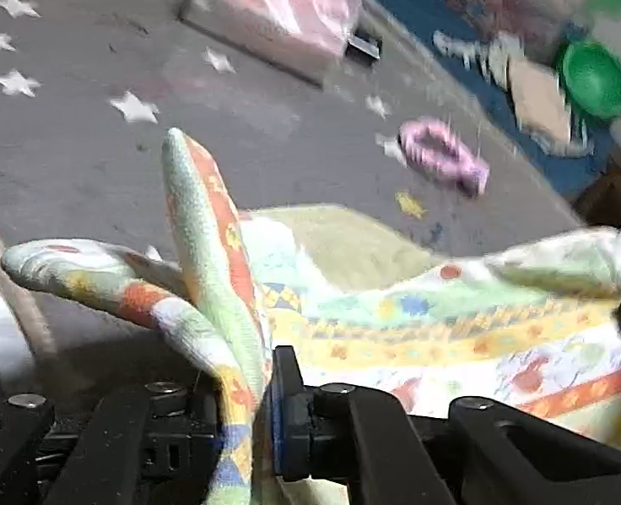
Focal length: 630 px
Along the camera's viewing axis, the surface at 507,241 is 42.2 centimeters out.
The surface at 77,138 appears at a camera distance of 30.5 centimeters.
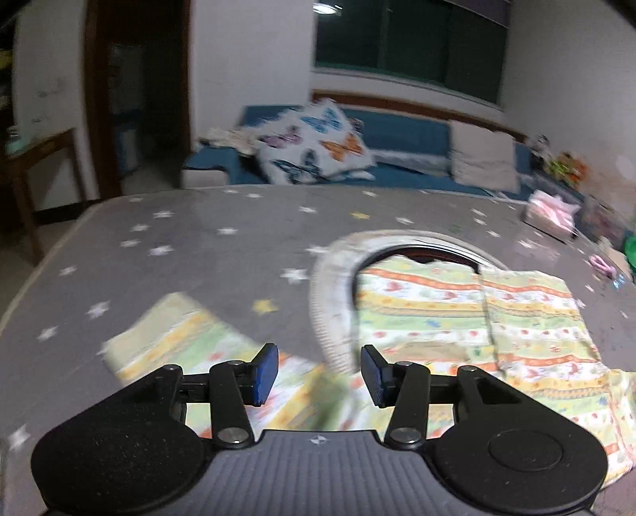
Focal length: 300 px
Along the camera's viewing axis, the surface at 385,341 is 26.7 centimeters out.
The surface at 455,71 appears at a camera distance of 211.2 centimeters.
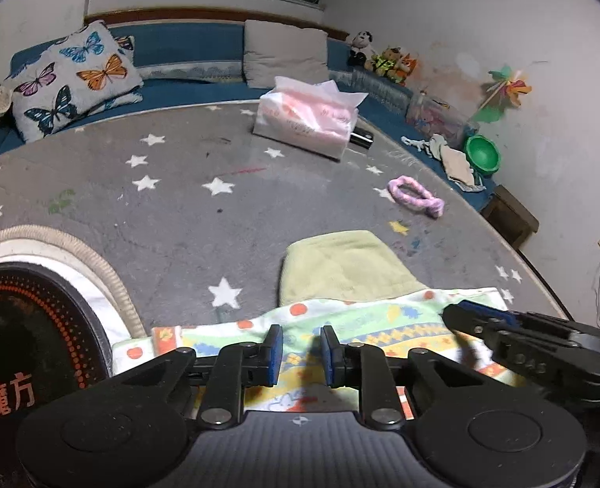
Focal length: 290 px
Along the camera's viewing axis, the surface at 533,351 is 11.1 centimeters out.
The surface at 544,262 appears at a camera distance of 132.2 centimeters.
